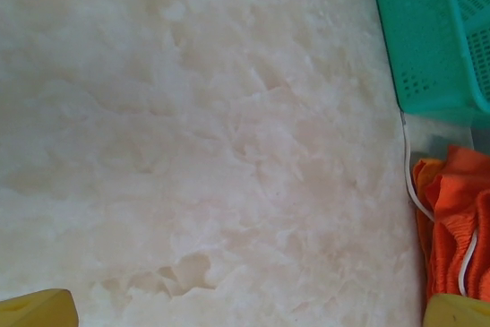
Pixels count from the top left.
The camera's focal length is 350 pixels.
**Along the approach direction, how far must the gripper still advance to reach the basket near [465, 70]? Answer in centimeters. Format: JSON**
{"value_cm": 33.2}

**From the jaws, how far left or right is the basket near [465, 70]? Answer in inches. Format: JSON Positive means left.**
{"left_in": -9.3}

